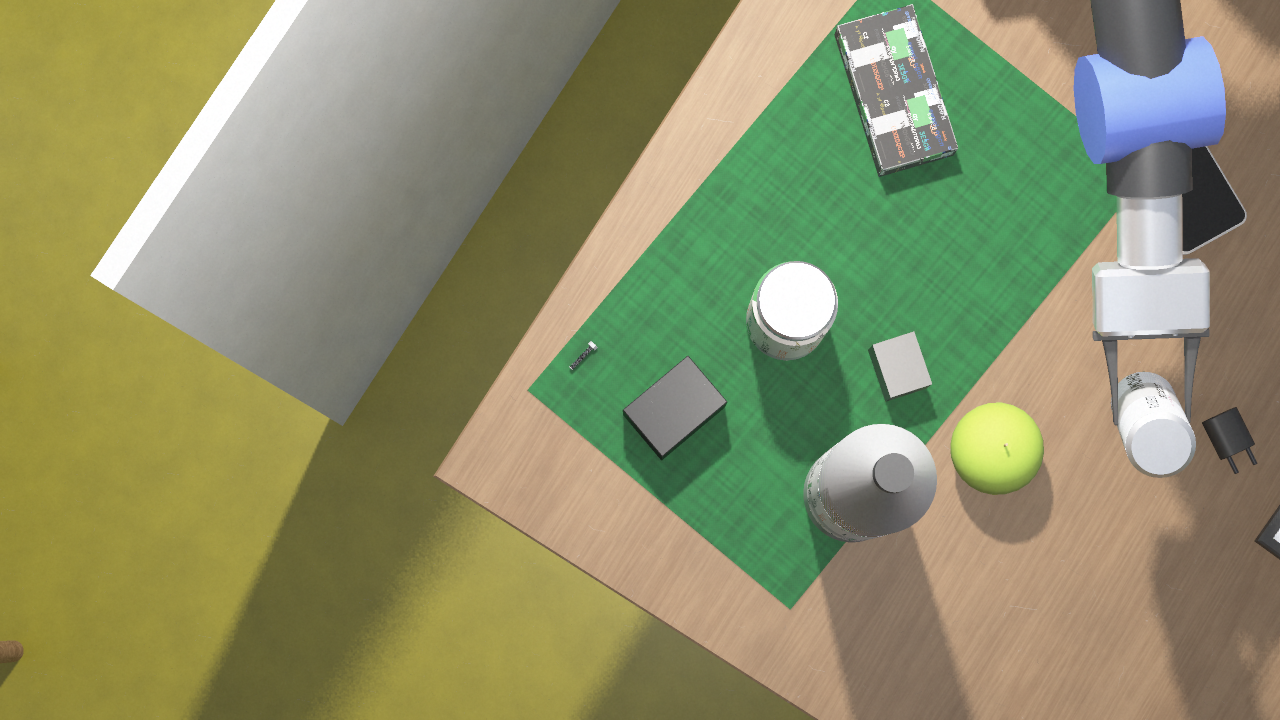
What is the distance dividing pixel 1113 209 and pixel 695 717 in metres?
1.018

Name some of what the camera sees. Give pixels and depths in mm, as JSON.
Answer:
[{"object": "jar", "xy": [791, 310], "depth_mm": 1725}, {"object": "box", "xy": [674, 407], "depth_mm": 1795}]

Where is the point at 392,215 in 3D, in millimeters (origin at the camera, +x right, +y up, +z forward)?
(-271, 158, 2201)

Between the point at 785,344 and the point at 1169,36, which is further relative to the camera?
the point at 785,344

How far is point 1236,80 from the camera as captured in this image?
1.886 metres

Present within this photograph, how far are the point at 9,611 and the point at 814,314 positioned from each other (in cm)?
136.9

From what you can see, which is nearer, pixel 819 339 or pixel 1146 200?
pixel 1146 200

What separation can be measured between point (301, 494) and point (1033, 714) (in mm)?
1154

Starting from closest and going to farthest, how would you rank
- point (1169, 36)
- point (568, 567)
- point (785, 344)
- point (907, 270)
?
1. point (1169, 36)
2. point (785, 344)
3. point (907, 270)
4. point (568, 567)

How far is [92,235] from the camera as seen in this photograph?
8.786 ft

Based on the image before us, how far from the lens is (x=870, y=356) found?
1851mm

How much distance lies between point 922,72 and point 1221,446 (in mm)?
435

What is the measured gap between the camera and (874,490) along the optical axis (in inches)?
61.26

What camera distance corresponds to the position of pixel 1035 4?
189.4 cm

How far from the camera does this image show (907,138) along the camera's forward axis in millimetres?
1845

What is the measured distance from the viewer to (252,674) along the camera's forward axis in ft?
8.562

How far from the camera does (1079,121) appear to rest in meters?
1.590

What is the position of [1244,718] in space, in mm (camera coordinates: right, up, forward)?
(545, -323, 1816)
